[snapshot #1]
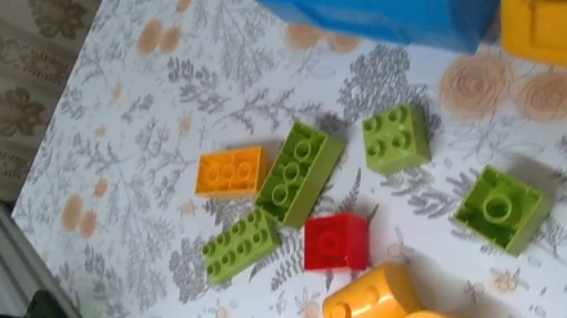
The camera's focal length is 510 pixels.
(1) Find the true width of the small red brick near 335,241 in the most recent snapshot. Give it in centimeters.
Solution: roughly 3.7 cm
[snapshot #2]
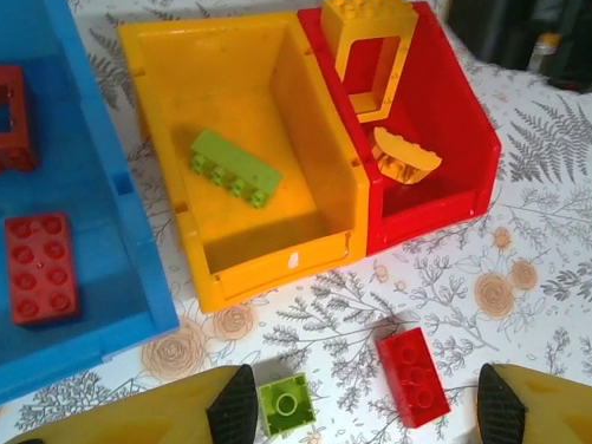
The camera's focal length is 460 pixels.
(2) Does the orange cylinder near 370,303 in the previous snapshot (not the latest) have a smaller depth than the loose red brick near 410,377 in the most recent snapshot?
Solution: yes
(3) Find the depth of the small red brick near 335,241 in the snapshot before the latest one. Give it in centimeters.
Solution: roughly 29.1 cm
